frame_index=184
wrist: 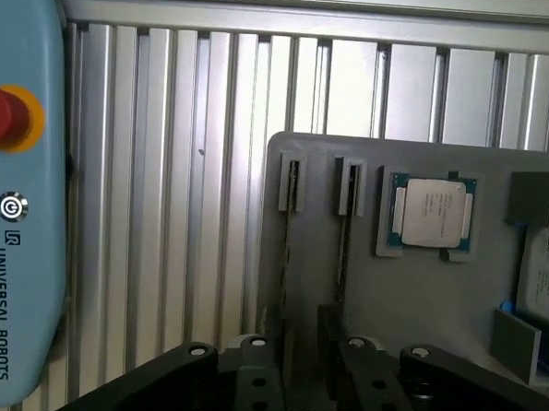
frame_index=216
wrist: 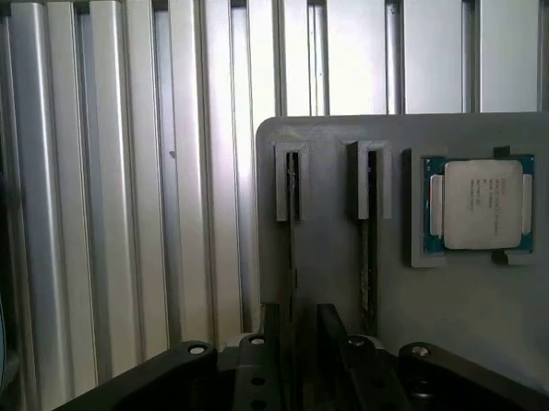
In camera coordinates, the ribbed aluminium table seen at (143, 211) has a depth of 193 mm.
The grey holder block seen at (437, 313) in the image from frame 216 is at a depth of 188 mm.
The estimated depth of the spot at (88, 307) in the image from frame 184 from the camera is 251 mm.
